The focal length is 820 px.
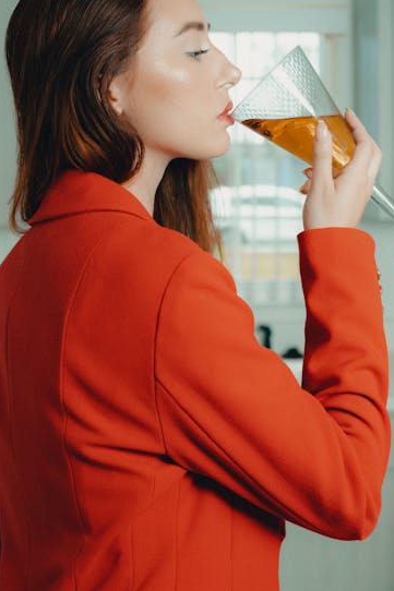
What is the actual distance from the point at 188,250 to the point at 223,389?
0.13 metres

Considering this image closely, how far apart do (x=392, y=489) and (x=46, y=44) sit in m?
1.78

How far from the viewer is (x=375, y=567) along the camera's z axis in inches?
91.0

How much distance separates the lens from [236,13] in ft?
9.00

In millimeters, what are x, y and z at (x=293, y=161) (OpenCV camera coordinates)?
(332, -464, 2864)

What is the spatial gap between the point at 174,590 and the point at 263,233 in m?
2.16

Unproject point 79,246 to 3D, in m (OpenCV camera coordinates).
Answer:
(-0.11, -0.05, 0.76)

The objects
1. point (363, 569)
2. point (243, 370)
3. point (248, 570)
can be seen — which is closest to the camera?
point (243, 370)

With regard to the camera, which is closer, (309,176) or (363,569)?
(309,176)

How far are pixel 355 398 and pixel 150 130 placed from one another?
347 millimetres

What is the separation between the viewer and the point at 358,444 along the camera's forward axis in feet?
2.51

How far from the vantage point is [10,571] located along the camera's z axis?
0.87m

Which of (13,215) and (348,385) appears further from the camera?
(13,215)

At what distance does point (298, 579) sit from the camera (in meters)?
2.32

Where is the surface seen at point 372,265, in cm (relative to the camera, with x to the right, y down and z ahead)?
(18, -3, 84)

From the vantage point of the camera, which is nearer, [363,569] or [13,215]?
[13,215]

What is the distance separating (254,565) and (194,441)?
206mm

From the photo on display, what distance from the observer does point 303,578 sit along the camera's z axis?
7.60 feet

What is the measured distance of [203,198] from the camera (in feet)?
3.79

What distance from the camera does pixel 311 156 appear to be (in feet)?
3.23

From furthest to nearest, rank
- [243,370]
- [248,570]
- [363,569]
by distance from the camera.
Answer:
[363,569] > [248,570] > [243,370]

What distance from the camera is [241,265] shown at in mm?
2920

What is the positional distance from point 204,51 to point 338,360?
356 millimetres
